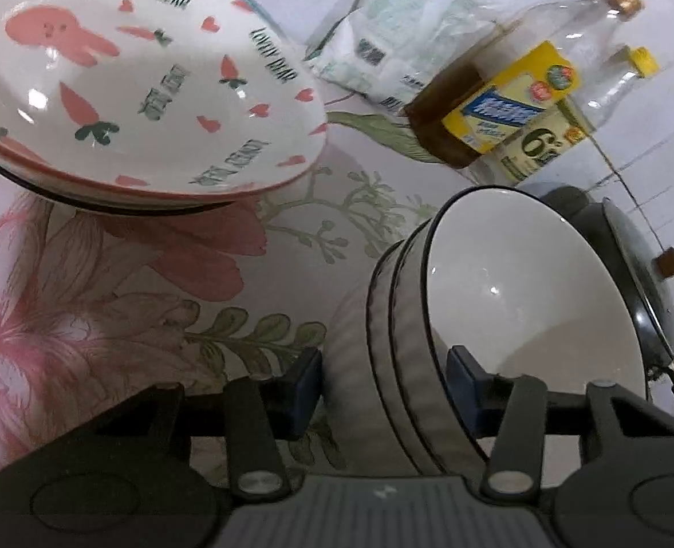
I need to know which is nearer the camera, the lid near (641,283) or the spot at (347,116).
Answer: the spot at (347,116)
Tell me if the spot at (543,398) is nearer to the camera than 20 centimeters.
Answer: yes
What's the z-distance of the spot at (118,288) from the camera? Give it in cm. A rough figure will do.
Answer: about 15 centimeters
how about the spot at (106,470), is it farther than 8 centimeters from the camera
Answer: no
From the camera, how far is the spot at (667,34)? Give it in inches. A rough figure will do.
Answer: about 12 inches
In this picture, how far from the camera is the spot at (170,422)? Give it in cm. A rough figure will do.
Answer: about 8 centimeters
